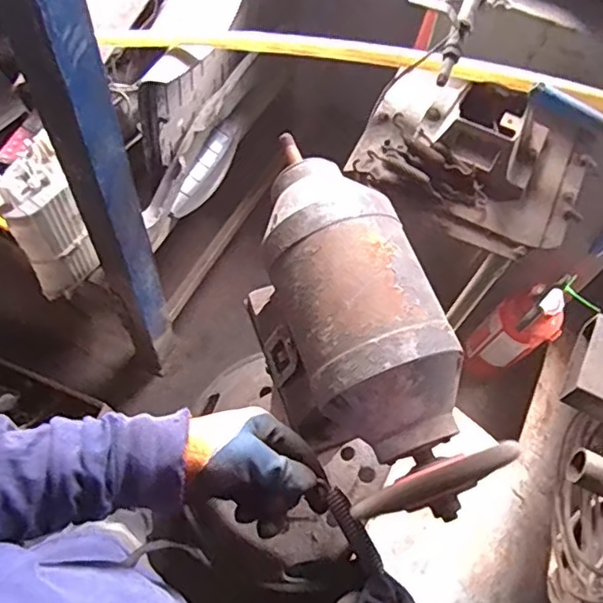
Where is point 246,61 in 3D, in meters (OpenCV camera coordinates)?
(-0.128, -0.560, 1.382)

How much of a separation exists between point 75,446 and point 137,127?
994 millimetres

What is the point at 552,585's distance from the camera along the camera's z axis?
101.6cm

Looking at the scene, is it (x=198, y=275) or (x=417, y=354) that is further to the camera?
(x=198, y=275)

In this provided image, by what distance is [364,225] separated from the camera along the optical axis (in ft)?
1.57

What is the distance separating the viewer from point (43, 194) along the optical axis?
102.9 cm

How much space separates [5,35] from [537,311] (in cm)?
135.7

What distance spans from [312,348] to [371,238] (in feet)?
0.33

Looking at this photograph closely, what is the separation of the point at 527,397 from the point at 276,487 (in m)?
1.12

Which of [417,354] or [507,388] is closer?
[417,354]

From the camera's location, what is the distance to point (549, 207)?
884 mm

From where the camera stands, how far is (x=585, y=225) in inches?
47.04

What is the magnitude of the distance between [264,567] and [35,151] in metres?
0.90

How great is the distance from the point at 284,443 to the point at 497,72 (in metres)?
0.67

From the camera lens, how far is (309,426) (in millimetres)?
588

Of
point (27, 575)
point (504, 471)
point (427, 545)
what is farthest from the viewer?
point (504, 471)

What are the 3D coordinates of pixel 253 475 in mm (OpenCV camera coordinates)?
(-37, 135, 457)

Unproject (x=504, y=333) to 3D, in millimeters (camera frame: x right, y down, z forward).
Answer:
(469, 74, 1370)

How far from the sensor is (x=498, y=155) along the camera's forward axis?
33.73 inches

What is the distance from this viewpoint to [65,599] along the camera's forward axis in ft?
1.16

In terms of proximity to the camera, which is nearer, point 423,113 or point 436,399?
point 436,399

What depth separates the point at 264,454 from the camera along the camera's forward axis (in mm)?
462

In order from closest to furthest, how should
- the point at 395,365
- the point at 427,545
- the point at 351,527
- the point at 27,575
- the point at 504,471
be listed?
the point at 27,575, the point at 395,365, the point at 351,527, the point at 427,545, the point at 504,471
